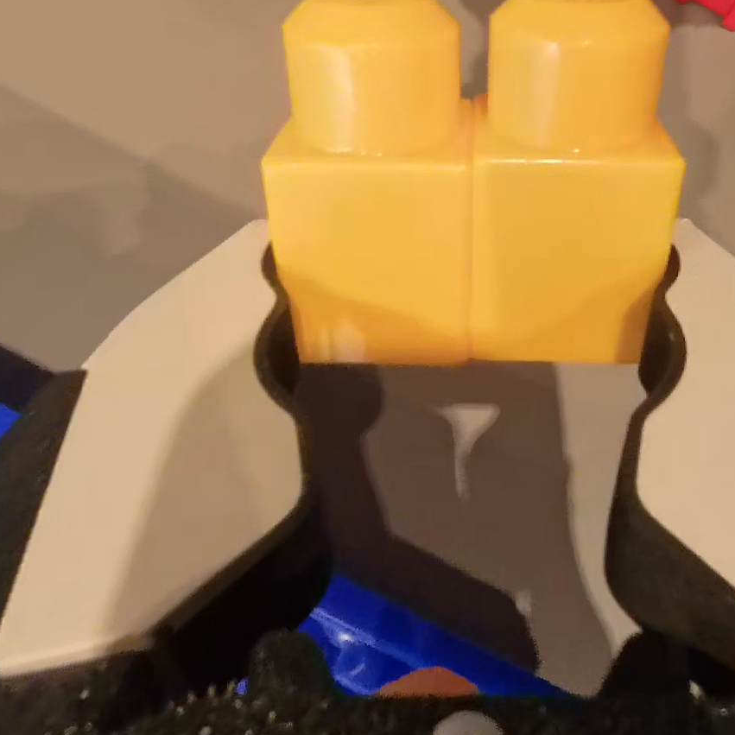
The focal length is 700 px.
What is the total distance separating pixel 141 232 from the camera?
0.956ft

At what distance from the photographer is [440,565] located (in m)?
0.26

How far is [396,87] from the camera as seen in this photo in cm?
9.5

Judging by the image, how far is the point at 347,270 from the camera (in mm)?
112

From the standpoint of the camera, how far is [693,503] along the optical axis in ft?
0.23

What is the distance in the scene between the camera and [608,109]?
3.63 inches

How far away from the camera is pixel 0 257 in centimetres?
28.6

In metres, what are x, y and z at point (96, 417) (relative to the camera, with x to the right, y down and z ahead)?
(-0.030, 0.005, 0.089)

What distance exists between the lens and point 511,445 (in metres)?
0.28

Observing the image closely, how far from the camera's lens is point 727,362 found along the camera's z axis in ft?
0.28
